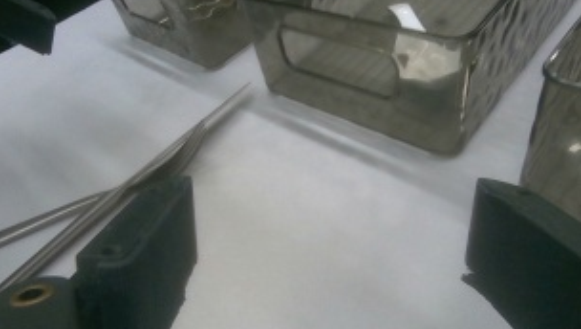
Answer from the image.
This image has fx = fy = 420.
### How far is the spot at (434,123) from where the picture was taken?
About 22.0 centimeters.

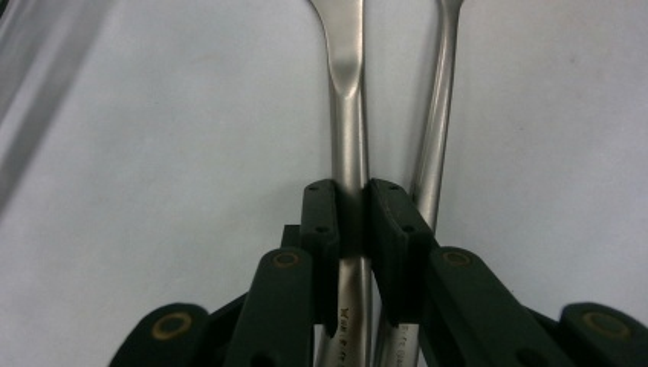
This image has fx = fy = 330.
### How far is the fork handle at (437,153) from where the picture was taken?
About 10.7 centimeters.

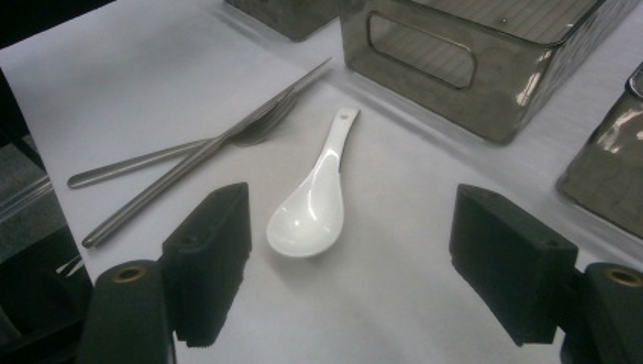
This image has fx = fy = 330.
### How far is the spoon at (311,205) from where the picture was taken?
About 20.6 centimeters.

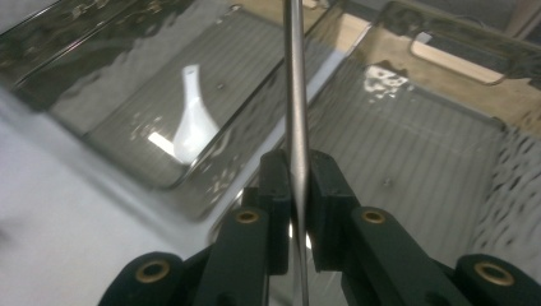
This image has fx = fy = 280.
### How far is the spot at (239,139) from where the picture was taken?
About 20.7 centimeters.

